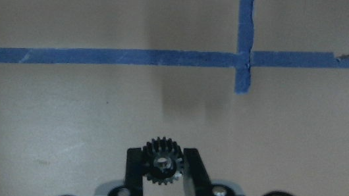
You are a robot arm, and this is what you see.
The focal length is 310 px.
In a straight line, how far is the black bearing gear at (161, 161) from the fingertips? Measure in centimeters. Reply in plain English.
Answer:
The gap from the gripper tips to the black bearing gear at (161, 161) is around 0.5 centimeters.
